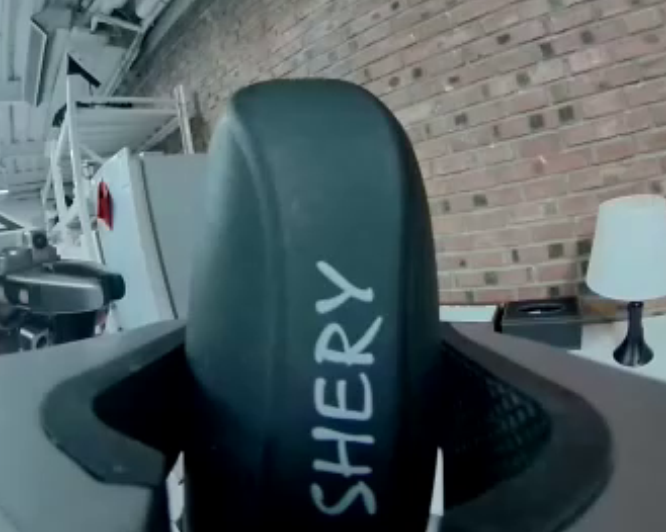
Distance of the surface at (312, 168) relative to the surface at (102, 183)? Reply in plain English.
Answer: Between the surface at (102, 183) and the surface at (312, 168), the distance is 119.7cm.
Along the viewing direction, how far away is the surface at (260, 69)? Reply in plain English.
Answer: The distance from the camera to the surface at (260, 69) is 112.5cm.
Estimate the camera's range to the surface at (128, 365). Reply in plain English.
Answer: The depth at the surface at (128, 365) is 7.0cm.
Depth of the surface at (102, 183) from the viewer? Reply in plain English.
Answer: The depth of the surface at (102, 183) is 90.8cm.
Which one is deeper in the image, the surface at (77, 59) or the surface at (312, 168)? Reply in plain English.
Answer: Depth comparison of the surface at (312, 168) and the surface at (77, 59): the farther is the surface at (77, 59).
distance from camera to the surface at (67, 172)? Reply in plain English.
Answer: The surface at (67, 172) sits 175.6cm from the camera.
